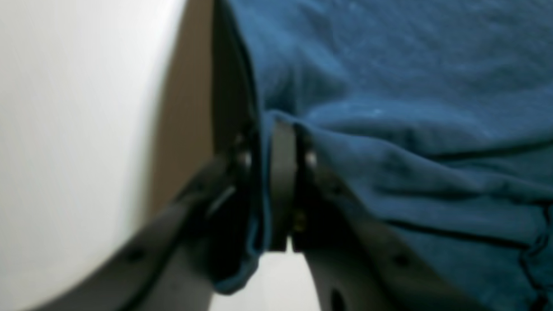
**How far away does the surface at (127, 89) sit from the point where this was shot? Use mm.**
158 millimeters

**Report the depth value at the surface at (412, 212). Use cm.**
22.3 centimeters

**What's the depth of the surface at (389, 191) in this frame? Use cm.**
21.7 centimeters

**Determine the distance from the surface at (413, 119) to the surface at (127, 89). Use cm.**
19.1 centimeters

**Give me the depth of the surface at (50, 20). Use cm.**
14.5 centimeters

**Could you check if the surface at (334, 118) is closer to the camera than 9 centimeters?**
no

